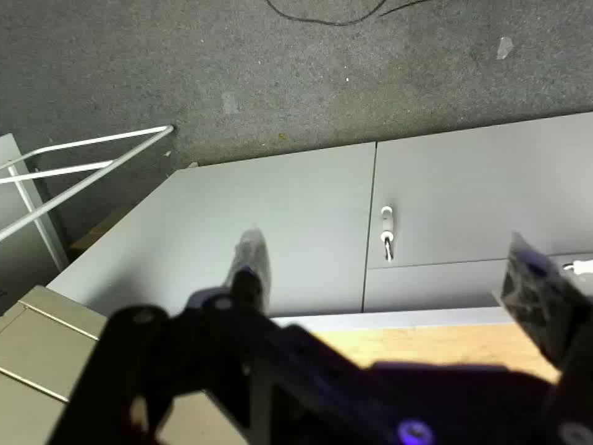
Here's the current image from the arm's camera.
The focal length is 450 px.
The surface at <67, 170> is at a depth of 136 centimetres.
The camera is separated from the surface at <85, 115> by 137 centimetres.
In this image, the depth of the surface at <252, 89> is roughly 123 centimetres.
